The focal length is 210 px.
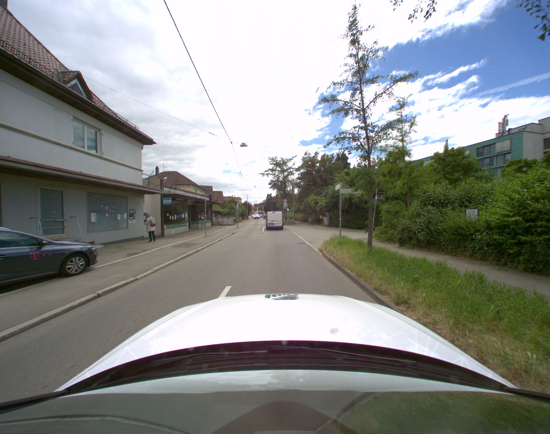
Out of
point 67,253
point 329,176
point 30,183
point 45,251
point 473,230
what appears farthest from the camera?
point 329,176

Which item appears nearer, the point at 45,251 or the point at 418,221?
the point at 45,251

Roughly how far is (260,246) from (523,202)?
29.6ft

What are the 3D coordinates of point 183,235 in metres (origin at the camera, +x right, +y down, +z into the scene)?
(-8.13, 1.62, 17.49)

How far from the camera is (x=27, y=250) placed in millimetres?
4783

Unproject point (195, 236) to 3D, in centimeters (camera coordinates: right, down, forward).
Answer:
(-678, 164, 1680)

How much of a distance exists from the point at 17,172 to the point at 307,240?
11826 millimetres

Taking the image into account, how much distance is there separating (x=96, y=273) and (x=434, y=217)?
1201 cm

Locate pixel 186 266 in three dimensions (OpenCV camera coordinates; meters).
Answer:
(-3.27, 1.75, 7.27)

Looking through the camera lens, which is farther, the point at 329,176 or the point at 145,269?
the point at 329,176

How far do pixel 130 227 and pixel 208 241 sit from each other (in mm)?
4623

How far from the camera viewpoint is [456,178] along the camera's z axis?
839 inches

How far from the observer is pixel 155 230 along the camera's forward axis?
12683 millimetres

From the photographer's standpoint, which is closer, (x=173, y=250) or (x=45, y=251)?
(x=45, y=251)

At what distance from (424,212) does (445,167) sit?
19.2 m

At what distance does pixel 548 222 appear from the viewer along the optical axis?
4.69 meters

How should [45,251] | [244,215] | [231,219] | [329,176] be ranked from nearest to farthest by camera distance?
[45,251] < [231,219] < [329,176] < [244,215]

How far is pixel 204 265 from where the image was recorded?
7077mm

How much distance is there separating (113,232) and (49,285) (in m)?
6.81

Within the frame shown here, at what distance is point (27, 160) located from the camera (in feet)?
23.9

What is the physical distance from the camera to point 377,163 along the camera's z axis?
5.86 meters

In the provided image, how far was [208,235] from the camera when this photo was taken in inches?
662

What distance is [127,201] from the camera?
1227 centimetres
